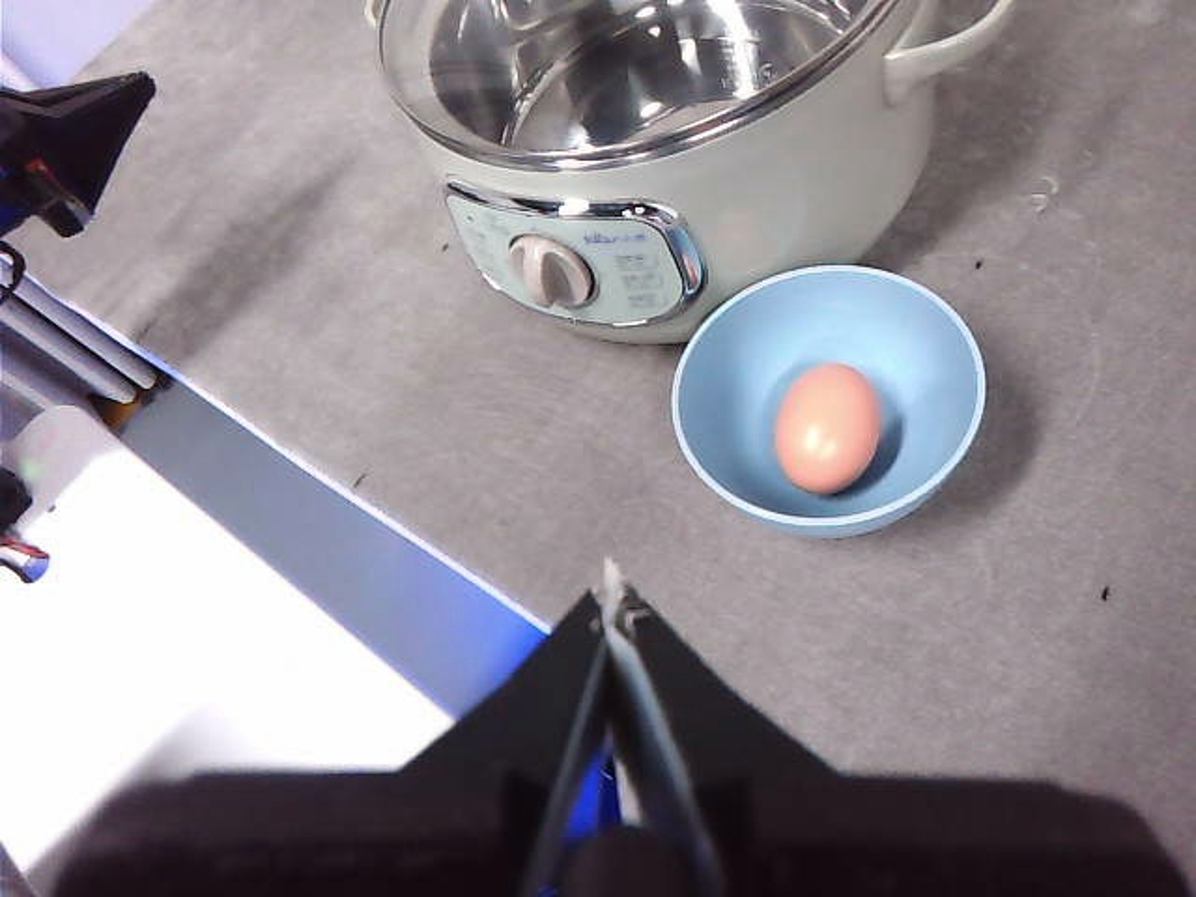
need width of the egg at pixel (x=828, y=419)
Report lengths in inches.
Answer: 1.6 in
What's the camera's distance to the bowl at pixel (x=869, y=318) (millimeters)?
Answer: 369 mm
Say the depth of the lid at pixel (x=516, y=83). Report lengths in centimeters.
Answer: 45.6 cm
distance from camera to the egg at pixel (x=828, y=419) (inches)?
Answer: 13.6 in
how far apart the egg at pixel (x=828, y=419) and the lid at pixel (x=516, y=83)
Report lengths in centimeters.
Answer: 25.8 cm
